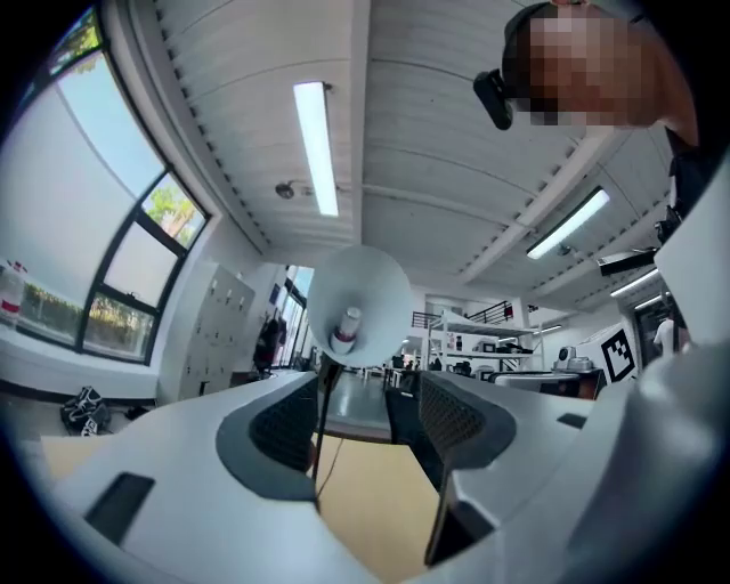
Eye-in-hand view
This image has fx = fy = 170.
How far do you reckon the spot at pixel (428, 136) is from the spot at pixel (424, 265), in m?
Approximately 2.06 m.

Next, the distance between the spot at pixel (431, 208) and the spot at pixel (324, 162). I need it in m.
Approximately 1.25 m.

How far are the spot at pixel (476, 183) and the spot at pixel (284, 308) from each other, in m?
Approximately 4.80 m.

Between the spot at pixel (424, 265) and the spot at pixel (428, 136), which is further from where the shot was taken?
The spot at pixel (424, 265).

Tell me the distance between the camera and the spot at pixel (431, 208). I need it in m.
Approximately 1.79 m.

